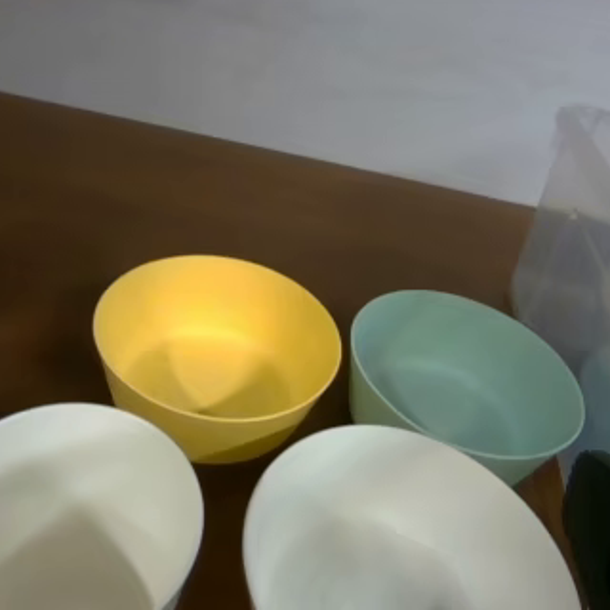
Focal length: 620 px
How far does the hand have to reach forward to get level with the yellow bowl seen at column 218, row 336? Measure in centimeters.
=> 23.5
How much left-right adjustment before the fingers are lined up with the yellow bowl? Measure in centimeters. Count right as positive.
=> -3.4
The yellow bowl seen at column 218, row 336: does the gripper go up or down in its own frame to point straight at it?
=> down
